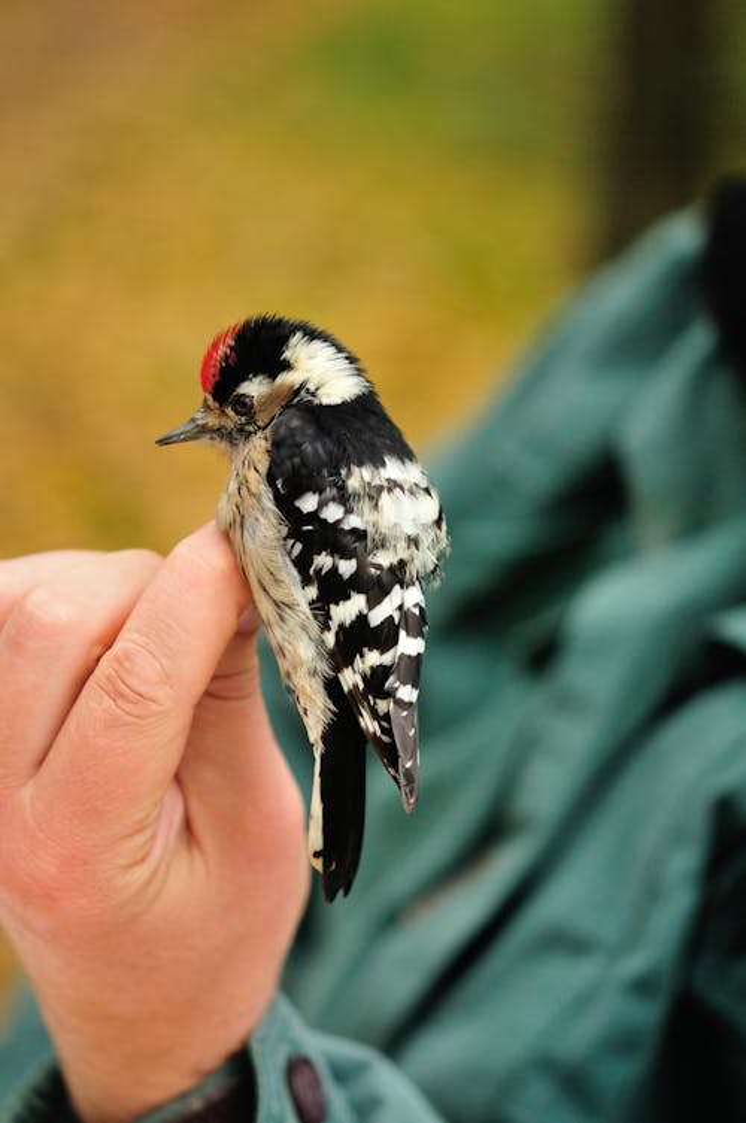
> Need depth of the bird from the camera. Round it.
0.41 metres
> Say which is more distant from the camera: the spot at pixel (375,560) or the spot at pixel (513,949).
the spot at pixel (513,949)
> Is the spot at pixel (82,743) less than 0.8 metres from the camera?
yes
